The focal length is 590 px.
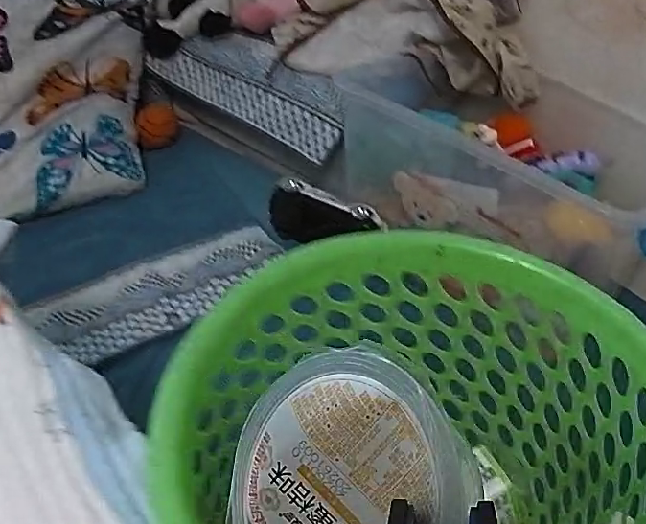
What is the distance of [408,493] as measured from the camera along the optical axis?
4.63 inches

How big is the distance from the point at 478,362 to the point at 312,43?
0.711m

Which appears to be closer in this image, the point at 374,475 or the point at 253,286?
the point at 374,475

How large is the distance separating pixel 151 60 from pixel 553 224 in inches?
35.20

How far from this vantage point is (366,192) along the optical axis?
80.0 cm

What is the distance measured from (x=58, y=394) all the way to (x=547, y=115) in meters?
0.787

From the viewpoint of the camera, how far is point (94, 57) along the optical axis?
102.7 cm

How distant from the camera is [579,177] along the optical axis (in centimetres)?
75.6

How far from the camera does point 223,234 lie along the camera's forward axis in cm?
89.1

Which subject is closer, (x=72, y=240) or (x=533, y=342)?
(x=533, y=342)

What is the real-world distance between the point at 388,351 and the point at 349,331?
0.114ft

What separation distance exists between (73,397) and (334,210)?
57.4 centimetres

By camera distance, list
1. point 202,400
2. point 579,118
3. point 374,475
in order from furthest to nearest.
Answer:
point 579,118, point 202,400, point 374,475

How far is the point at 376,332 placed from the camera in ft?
1.185

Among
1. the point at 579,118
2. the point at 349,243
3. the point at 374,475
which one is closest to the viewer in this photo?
the point at 374,475

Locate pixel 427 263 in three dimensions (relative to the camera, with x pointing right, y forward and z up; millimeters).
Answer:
(61, 340, -1)

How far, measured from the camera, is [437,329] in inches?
14.31

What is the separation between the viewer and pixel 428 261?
0.339 metres

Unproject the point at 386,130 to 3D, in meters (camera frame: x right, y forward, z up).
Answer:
(0.074, 0.718, 0.164)

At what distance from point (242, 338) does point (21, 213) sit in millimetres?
767

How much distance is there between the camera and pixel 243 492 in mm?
141

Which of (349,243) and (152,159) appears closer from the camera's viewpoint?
(349,243)

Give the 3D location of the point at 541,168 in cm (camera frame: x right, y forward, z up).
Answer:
(29.5, 77.5, 13.8)
